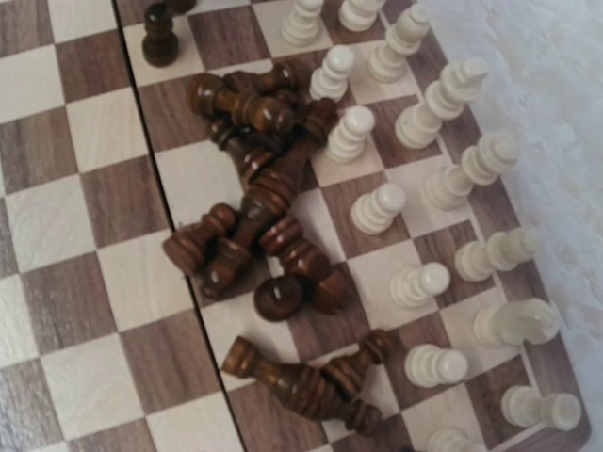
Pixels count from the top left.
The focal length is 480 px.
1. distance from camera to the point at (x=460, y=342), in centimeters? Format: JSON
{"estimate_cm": 18.4}
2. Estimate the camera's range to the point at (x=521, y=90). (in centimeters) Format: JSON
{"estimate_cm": 25.6}
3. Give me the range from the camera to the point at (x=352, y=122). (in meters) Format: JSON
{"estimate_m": 0.170}
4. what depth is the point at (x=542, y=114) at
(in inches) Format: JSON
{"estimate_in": 10.0}
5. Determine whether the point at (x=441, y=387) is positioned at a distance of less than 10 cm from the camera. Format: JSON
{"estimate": false}
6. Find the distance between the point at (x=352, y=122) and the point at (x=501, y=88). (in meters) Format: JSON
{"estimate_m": 0.133}
